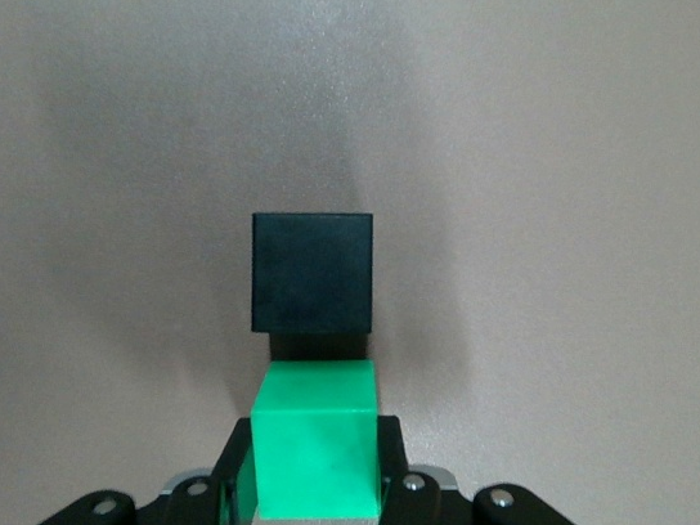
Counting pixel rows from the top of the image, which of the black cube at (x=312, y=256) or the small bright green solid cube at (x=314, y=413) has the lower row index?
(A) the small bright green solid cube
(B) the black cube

(B) the black cube

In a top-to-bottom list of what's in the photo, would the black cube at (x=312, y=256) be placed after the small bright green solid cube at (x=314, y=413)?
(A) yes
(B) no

(B) no

